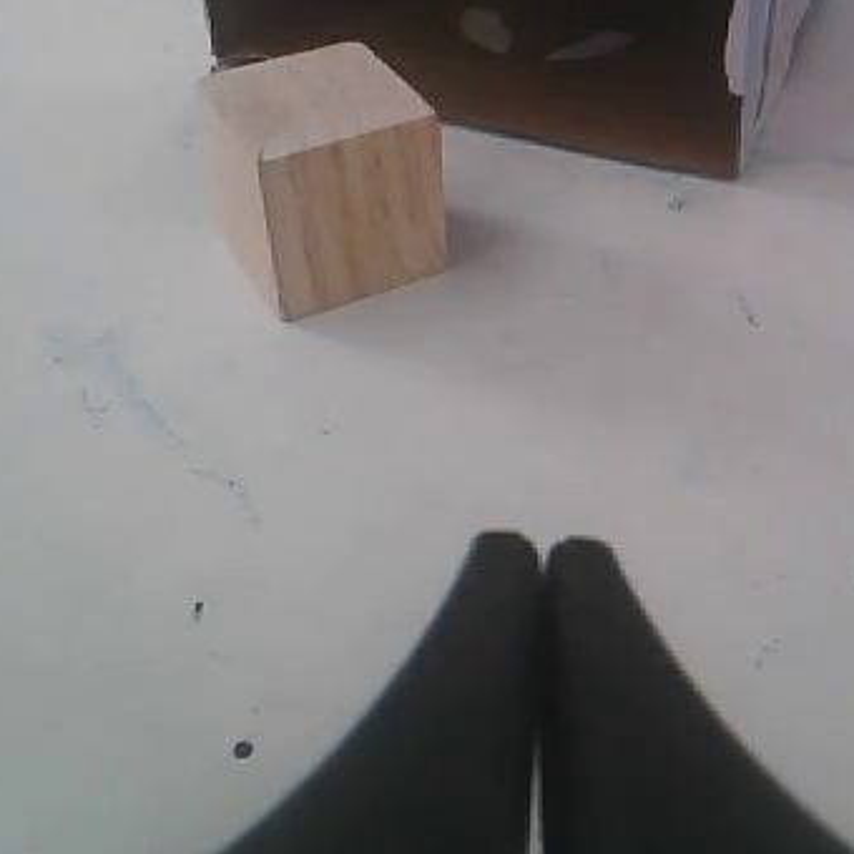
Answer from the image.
would 10 cm of forward travel leave the gripper short of the box @ (x=626, y=21)
A. Yes B. No
A
What planar move lines the claw up with the box @ (x=626, y=21), no forward motion?
A. left by 4 cm / up by 1 cm B. right by 4 cm / up by 1 cm
B
